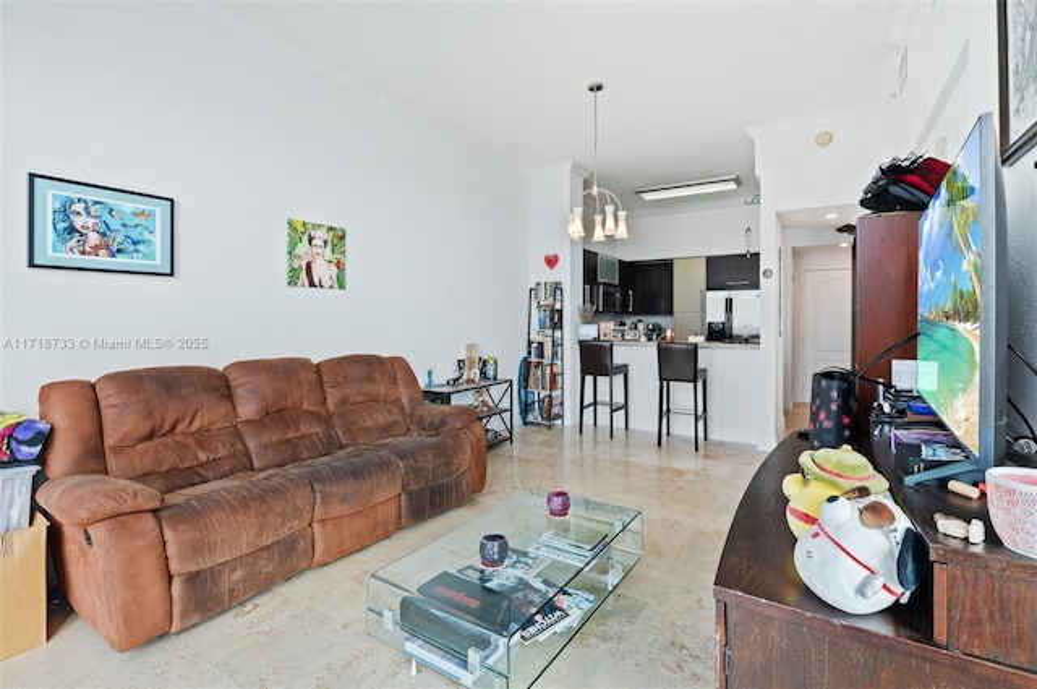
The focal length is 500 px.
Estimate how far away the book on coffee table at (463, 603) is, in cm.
170.3
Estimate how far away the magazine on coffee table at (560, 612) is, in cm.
187.4
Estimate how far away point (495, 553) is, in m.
1.894
